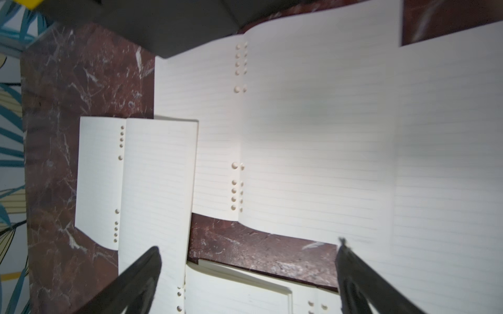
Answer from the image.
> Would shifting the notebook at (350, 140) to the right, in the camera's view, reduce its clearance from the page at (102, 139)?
no
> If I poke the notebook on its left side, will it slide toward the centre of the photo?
no
